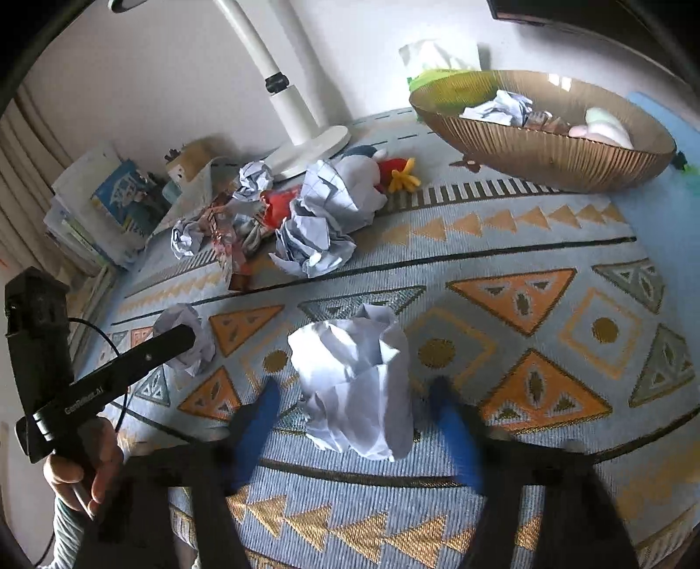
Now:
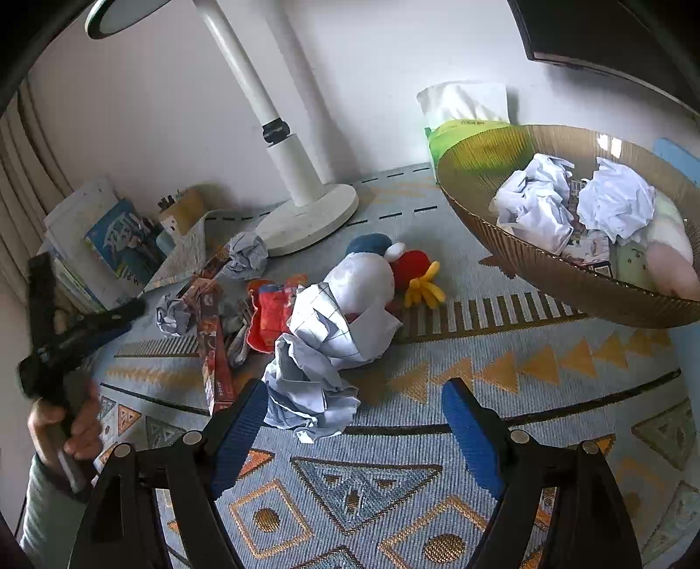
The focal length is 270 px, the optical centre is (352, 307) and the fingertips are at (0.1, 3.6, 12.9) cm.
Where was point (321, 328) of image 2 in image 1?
[324, 188]
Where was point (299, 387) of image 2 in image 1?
[308, 223]
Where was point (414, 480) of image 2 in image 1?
[403, 298]
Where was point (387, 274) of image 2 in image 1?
[375, 166]
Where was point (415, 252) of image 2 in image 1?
[397, 159]
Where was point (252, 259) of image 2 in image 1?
[260, 183]
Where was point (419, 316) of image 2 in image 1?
[401, 197]
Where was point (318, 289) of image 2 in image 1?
[322, 162]
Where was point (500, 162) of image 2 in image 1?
[469, 100]
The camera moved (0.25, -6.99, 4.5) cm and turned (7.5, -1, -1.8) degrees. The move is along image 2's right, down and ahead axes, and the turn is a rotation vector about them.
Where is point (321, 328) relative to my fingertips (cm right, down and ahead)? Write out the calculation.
Same point in image 1: (324, 188)
Lens distortion: too large to triangulate
Depth ≈ 13.7 cm
Right of the camera = (x − centre x) × depth ÷ focal length = (321 − 352) × 13.7 ÷ 270 = -1.6 cm
Down from the camera = (y − centre y) × depth ÷ focal length = (328 − 307) × 13.7 ÷ 270 = 1.1 cm
Offset = (right, down, depth) − fingertips = (-1.6, 1.1, 13.7) − (0.1, 3.6, 12.9) = (-1.7, -2.5, 0.8) cm
Between the fingers? no
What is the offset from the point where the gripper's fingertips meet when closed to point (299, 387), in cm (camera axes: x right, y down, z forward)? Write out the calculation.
Same point in image 1: (308, 223)
Lens distortion: small
Without the rotation = (308, 223) rotated by (-7.5, 1, 1.8) degrees = (316, 259)
Parallax in y = 259 − 387 = -128 px
Pixels from centre = 259 − 307 = -48 px
Depth = (focal length × move down − pixels from centre × move ahead) ÷ parallax = (270 × (-6.99) − (-48) × 4.5) ÷ (-128) = (-1887.3 − (-216)) ÷ (-128) = -1671.3 ÷ (-128) = 13.1 cm
Right of the camera ≈ -2.6 cm
Down from the camera ≈ 4.0 cm
Offset = (right, down, depth) − fingertips = (-2.6, 4.0, 13.1) − (0.1, 3.6, 12.9) = (-2.7, 0.4, 0.2) cm
Between the fingers? maybe
